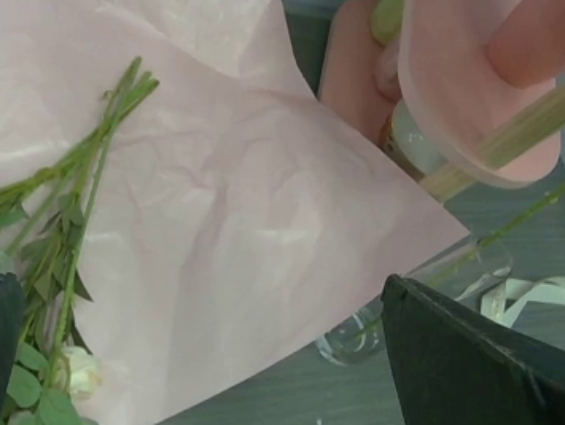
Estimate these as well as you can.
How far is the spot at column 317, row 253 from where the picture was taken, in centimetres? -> 60.2 cm
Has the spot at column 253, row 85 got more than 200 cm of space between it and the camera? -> No
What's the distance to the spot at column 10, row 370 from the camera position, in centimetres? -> 13.6 cm
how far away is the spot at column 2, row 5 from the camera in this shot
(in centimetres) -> 60.3 cm
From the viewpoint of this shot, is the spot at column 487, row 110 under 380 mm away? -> No
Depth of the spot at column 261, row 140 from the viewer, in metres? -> 0.674 m
